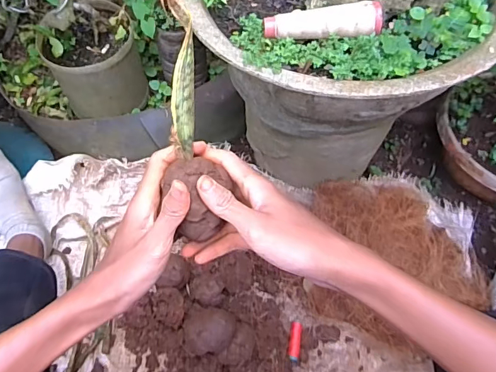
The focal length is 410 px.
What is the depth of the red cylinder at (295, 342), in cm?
66.6
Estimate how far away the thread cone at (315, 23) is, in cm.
43.1
